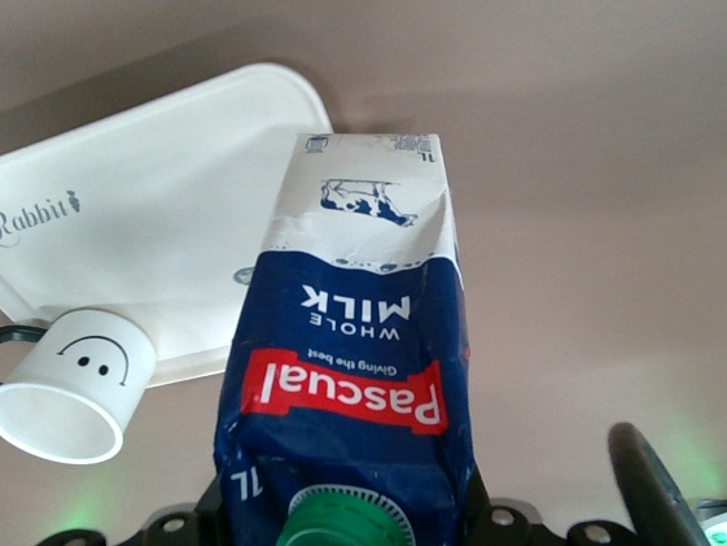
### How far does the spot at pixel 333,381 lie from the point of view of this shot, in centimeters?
13.4 cm

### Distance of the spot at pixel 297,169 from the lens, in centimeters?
22.9 cm

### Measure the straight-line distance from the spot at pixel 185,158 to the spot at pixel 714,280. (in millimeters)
397 mm

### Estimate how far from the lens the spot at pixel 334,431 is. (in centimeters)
12.2 cm

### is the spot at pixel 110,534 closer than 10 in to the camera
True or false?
false

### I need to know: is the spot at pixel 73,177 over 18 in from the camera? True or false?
false

